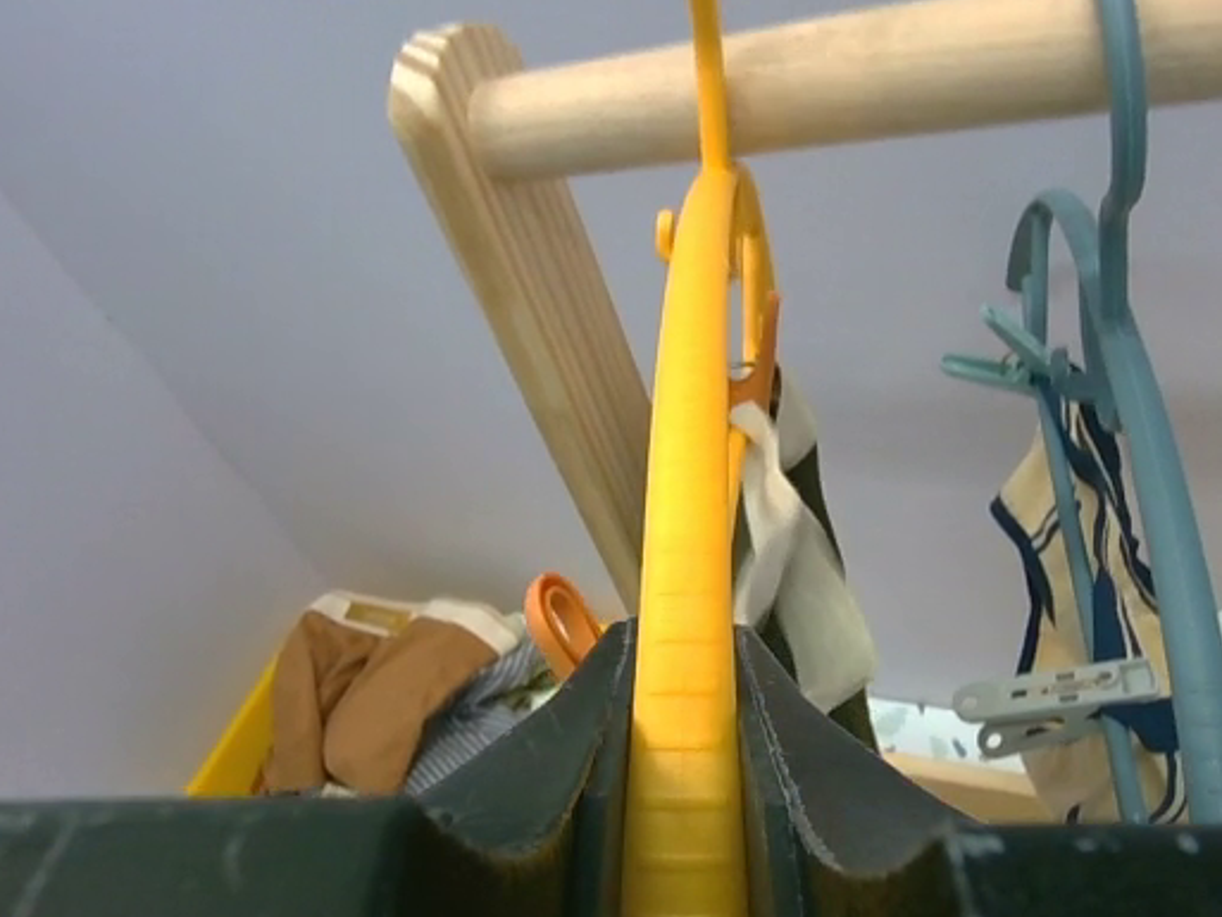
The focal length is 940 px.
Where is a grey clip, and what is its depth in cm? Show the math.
Pixel: (1032, 710)
Endpoints: (972, 723), (1155, 681)
Apparent size = √((1155 − 972)² + (723 − 681)²) = 188 px
Physical size ≈ 5.1 cm
Distance = focal length × physical size ÷ apparent size = 940 × 5.1 ÷ 188 = 25.5 cm
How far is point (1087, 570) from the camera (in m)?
0.29
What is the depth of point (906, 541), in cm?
61.0
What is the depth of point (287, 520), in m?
0.91
